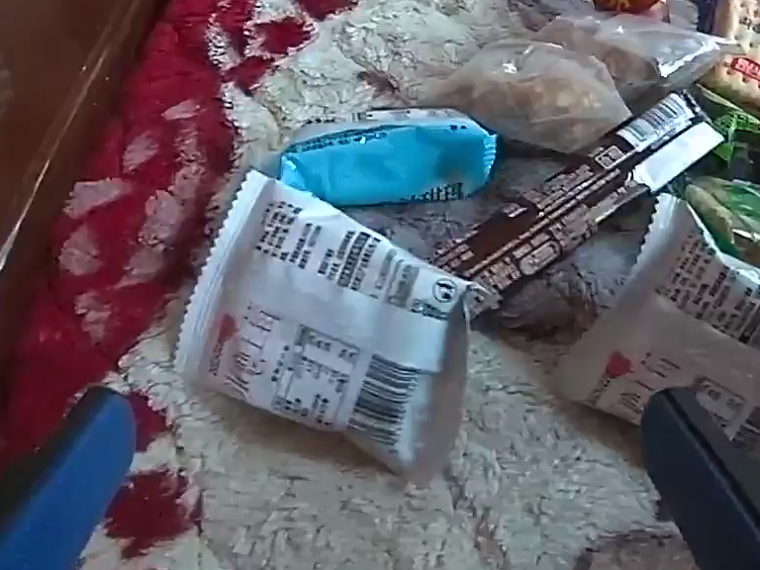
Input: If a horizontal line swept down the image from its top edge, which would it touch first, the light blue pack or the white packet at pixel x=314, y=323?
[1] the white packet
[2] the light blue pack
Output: 2
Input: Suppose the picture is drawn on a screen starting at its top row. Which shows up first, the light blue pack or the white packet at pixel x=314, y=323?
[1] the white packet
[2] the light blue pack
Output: 2
